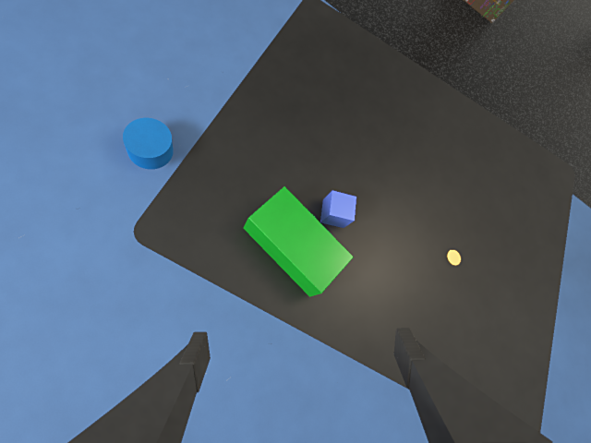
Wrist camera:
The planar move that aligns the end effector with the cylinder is 15.6 centimeters to the left and 7.8 centimeters up.
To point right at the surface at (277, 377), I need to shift 2.2 centimeters to the left and 14.5 centimeters down.
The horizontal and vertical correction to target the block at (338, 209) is 4.5 centimeters to the right and 0.3 centimeters up.
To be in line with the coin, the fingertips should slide 20.5 centimeters to the right.
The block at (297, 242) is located 18.0 centimeters from the end effector's fingertips.
